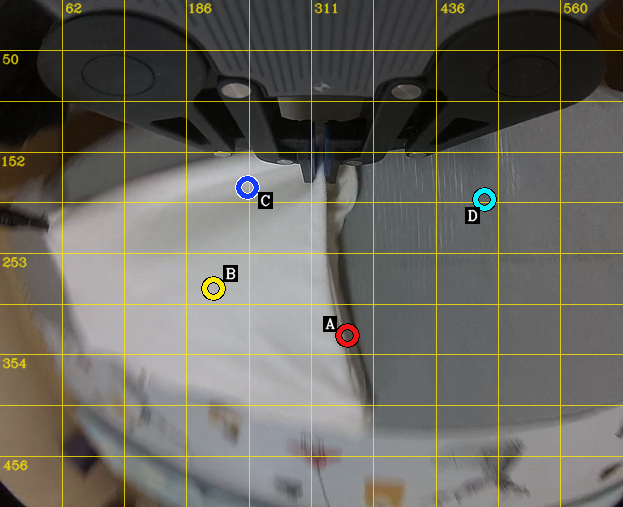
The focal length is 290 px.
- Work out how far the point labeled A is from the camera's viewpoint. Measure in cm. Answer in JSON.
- {"answer_cm": 20.0}
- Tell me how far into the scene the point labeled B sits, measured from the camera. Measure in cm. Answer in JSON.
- {"answer_cm": 20.1}
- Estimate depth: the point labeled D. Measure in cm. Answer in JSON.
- {"answer_cm": 17.4}
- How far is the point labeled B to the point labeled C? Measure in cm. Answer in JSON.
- {"answer_cm": 7.8}
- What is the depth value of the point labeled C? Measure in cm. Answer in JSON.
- {"answer_cm": 17.5}
